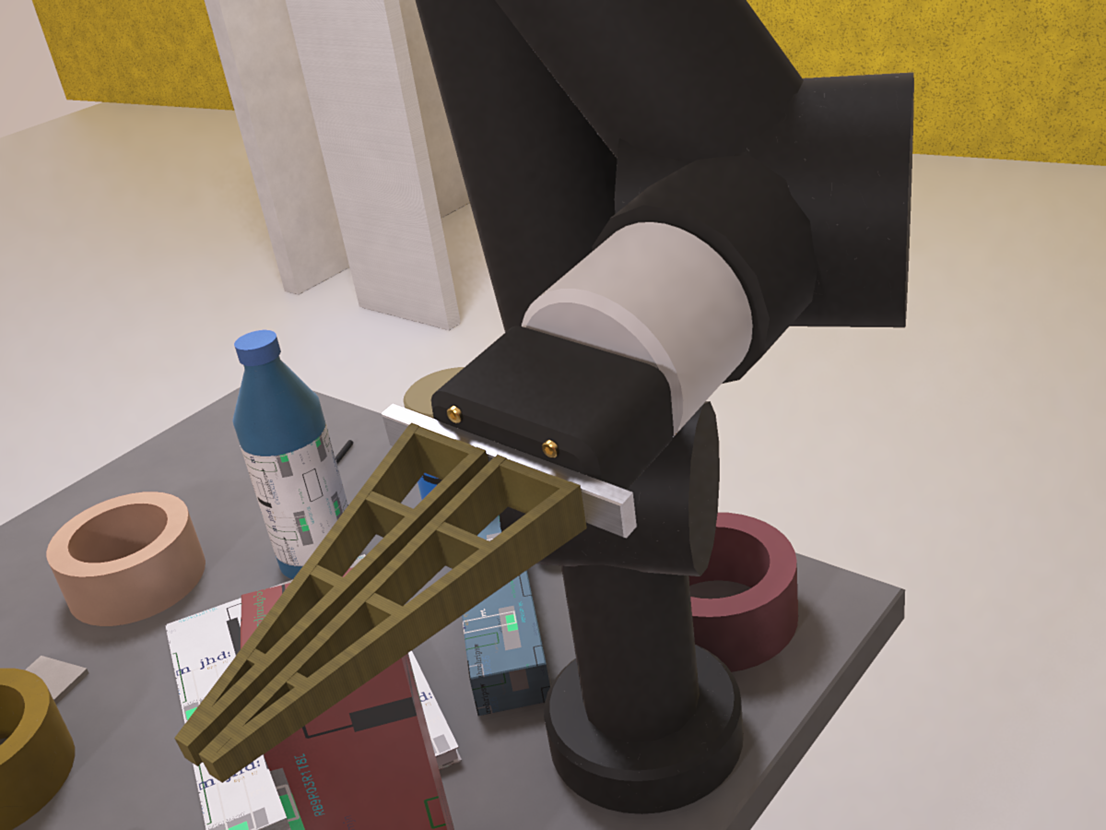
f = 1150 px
Distance between the bottle located at <286, 452> and pixel <560, 615> please
Tell me briefly.
=> Looks like 0.23 m.
Distance between pixel <728, 752> and pixel <952, 464> please
Tell me briefly.
=> Looks like 1.47 m.
Distance between pixel <885, 814> and pixel <758, 824> please
Tell me briefly.
=> Looks like 0.15 m.
Distance between pixel <999, 297> and pixel <177, 385> please
Tell me briefly.
=> Looks like 1.85 m.
Work out how far pixel <885, 814> is from the camera's viewpoint. Tell me briefly.
=> 1.40 m from the camera.
Pick the farther one: the bottle located at <286, 452> or pixel <999, 297>. Tell me briefly.
=> Farther: pixel <999, 297>
Looking at this photo, what's the depth of pixel <177, 385>? Tell me briefly.
=> 2.65 m.
So how much further back is pixel <758, 824> than pixel <560, 615>, then? Tell me briefly.
=> Depth difference is 0.60 m.
